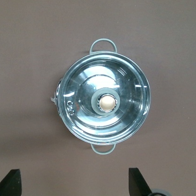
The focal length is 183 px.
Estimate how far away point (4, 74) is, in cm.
58.0
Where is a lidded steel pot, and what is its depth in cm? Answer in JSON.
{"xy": [102, 103], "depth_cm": 42.3}
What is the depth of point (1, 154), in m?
0.616
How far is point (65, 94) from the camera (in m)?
0.492
